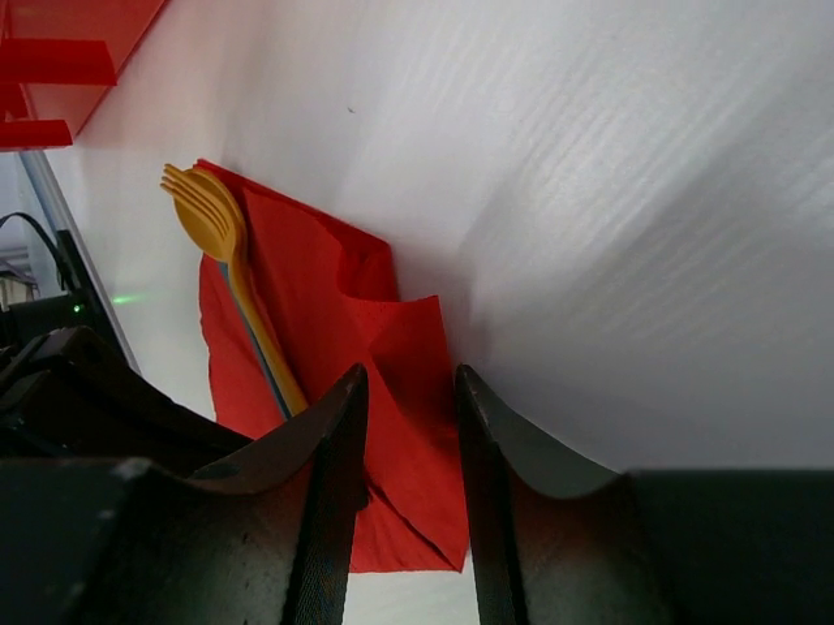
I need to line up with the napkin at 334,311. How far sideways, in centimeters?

left by 2.9 cm

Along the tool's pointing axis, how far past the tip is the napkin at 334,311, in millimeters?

roughly 42 mm

